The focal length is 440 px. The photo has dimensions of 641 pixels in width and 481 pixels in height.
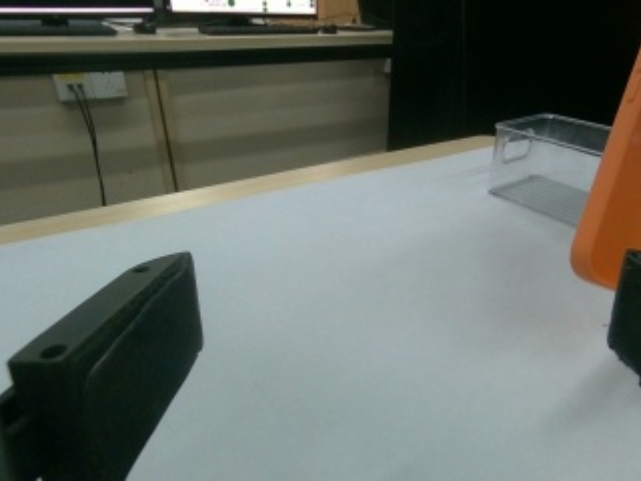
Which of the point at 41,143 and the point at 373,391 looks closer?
the point at 373,391

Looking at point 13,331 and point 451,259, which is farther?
point 451,259

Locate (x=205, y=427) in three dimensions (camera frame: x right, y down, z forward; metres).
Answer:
(-0.054, 0.088, 0.209)

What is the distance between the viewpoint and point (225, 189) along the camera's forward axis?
52.4 cm

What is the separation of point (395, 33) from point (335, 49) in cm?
26.2

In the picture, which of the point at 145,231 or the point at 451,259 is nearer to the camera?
the point at 451,259

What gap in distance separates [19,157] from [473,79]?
1.433m

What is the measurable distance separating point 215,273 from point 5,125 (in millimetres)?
1229

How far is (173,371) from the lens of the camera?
8.3 cm

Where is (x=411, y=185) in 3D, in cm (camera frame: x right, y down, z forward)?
(10.2, -6.1, 47.7)

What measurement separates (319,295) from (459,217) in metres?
0.180

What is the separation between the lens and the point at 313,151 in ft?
5.913

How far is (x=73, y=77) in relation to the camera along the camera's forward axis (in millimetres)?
1255

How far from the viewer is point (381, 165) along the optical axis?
59.5cm

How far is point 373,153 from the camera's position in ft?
6.461

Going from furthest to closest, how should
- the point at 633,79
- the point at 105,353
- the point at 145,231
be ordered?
1. the point at 145,231
2. the point at 633,79
3. the point at 105,353

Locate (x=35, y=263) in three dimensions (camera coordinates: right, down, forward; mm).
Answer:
(-212, 17, 345)

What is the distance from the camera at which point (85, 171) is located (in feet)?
4.523

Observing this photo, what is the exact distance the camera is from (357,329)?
0.267 m

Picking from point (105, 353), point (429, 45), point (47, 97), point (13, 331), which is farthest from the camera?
point (429, 45)

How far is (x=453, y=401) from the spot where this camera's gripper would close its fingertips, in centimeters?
13.6

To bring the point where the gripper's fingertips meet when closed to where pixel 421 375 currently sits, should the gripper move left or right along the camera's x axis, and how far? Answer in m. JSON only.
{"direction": "right", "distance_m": 0.035}

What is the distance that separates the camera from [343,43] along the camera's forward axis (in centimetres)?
130.0

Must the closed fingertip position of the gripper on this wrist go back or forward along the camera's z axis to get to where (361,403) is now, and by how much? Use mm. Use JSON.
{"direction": "forward", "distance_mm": 106}

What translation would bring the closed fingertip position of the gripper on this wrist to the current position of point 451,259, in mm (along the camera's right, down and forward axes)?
(84, 8, 225)

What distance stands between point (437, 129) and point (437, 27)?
0.351m

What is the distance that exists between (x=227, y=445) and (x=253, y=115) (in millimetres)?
1519
